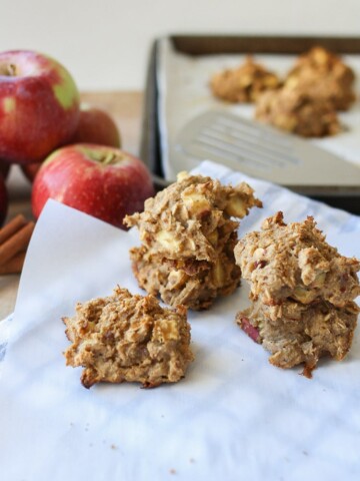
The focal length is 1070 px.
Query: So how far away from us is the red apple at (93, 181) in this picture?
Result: 66 centimeters
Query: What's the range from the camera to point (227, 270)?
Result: 60 centimeters
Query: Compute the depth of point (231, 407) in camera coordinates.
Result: 53 centimeters
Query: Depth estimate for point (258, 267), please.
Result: 55 centimeters
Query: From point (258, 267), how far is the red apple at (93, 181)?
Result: 15 centimeters
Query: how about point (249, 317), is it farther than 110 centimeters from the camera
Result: No
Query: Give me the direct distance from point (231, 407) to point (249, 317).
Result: 6 centimeters
